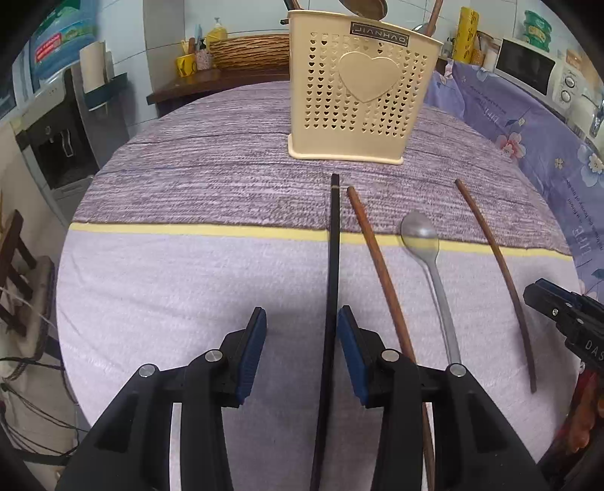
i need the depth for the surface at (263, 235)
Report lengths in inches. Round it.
6 in

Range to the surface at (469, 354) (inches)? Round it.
4 in

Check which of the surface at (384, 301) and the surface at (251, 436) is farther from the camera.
the surface at (384, 301)

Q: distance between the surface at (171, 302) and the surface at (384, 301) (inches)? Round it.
5 in

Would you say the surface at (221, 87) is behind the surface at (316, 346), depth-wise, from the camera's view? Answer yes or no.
yes

